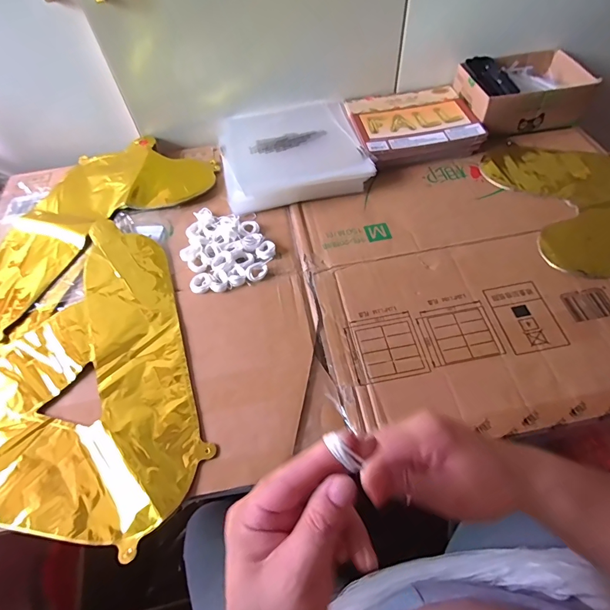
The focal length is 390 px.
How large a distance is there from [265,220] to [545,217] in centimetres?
40.3

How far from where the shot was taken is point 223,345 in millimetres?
460

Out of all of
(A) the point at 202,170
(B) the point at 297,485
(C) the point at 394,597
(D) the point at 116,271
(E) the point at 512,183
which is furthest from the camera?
(A) the point at 202,170

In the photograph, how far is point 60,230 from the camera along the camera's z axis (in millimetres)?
584

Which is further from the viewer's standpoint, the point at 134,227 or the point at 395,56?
the point at 395,56

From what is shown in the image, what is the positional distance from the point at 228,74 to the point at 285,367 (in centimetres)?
49.7

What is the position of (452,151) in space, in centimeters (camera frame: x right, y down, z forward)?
(24.0, -24.9, 62.9)

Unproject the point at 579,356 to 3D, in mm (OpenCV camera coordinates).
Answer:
(308, 58, 434)

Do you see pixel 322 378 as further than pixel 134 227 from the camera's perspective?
No

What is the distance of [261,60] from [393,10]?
0.717 ft

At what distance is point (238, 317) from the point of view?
0.481 meters

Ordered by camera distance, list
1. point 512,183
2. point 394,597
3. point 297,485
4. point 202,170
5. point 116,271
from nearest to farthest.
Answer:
point 297,485 < point 394,597 < point 116,271 < point 512,183 < point 202,170

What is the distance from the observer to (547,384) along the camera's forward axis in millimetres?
420

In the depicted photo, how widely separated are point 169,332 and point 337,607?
37.2 cm

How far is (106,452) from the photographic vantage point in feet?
1.304

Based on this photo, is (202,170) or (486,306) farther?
(202,170)

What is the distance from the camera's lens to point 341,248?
538 mm

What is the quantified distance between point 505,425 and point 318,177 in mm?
419

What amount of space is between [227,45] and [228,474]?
24.23 inches

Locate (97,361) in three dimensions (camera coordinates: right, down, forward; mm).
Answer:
(-245, 67, 456)

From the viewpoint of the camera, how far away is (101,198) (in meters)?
0.619

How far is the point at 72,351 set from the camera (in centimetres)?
46.5

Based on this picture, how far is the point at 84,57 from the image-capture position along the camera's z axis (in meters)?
0.644
